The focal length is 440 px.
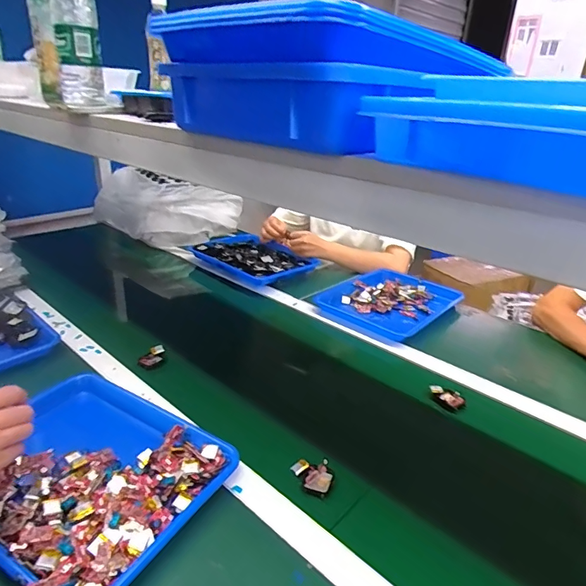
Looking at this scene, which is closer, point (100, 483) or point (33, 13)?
point (100, 483)

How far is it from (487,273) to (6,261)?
2.147 metres

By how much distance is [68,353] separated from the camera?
0.786m

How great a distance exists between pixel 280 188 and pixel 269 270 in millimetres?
429

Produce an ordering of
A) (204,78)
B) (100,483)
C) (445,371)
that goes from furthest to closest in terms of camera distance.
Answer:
(445,371), (100,483), (204,78)

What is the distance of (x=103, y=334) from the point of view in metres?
1.256

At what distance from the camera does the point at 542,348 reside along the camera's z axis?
92.1cm

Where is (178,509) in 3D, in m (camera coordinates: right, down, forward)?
(-0.133, 0.250, 0.505)

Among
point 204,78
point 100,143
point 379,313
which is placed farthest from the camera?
point 379,313

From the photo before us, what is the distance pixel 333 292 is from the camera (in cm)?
105.1

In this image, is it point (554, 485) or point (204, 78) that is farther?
point (554, 485)

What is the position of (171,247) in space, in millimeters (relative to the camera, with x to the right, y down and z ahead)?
(-366, -139, 1320)

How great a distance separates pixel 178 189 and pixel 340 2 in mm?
1049

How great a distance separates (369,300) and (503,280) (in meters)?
1.535

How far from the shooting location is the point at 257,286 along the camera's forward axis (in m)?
1.088

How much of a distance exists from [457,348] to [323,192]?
47.3 cm

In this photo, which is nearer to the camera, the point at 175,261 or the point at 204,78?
the point at 204,78

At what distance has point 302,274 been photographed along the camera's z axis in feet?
3.656

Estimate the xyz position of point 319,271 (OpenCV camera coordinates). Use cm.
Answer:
(7.3, -5.9, 118.0)

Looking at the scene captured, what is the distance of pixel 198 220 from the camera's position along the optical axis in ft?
4.430

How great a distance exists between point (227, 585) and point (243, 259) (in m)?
0.820

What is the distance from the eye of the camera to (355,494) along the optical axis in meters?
0.550

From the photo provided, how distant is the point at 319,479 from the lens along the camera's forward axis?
0.557 m
